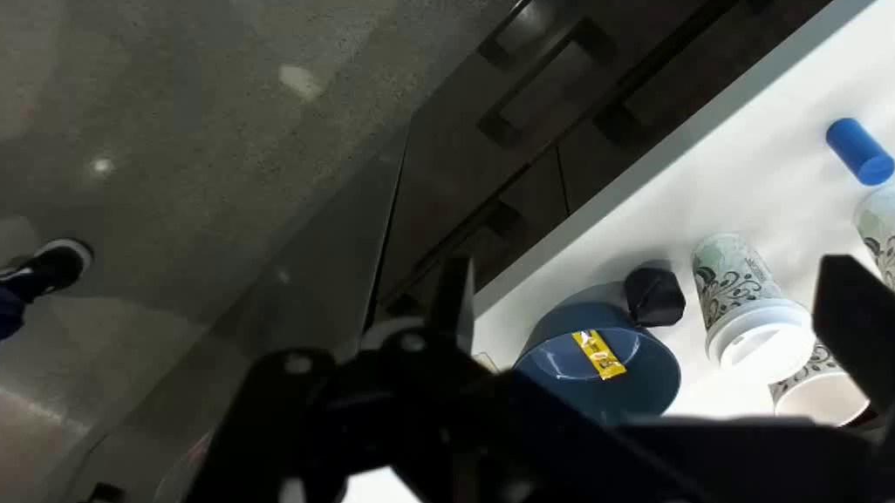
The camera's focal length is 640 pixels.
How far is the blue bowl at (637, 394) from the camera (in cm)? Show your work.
Actual span ≈ 15.8 cm
Edge pixels: (548, 313), (674, 397)
Apparent span = √((674 - 548)² + (397 - 313)²) = 151 px
Depth = focal length × actual span / apparent span = 640 × 15.8 / 151 = 67.0 cm
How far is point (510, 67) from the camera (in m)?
1.12
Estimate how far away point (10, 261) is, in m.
1.72
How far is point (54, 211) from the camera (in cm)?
163.2
